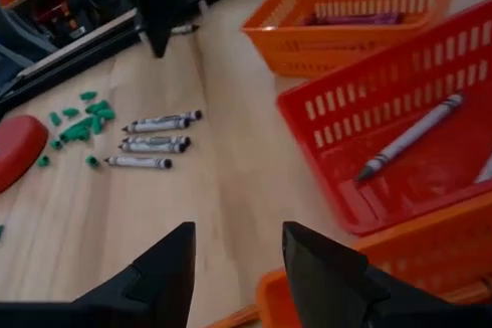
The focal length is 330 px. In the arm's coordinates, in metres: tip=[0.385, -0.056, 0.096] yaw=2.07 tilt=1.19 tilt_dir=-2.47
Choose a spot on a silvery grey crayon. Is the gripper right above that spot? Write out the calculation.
Silvery grey crayon: at (453, 102)
Where the gripper would land: (278, 290)
Offset right in the image ≈ 0.126 m
Offset up in the image ≈ 0.122 m
Image right, in the arm's axes = (cos(yaw), sin(yaw)) = (cos(2.07), sin(2.07)) = (-0.479, 0.878)
Image up, in the arm's axes = (-sin(yaw), cos(yaw)) = (-0.878, -0.479)
Move = offset right · image right + offset up · image up = 0.126 · (-0.479, 0.878) + 0.122 · (-0.878, -0.479) = (-0.167, 0.052) m
New position = tip + move = (0.385, -0.056) + (-0.167, 0.052) = (0.218, -0.004) m
Length of the move = √((-0.167)² + 0.052²) = 0.175 m
Lined up (within 0.02 m)? 0.175 ≥ 0.02, so no
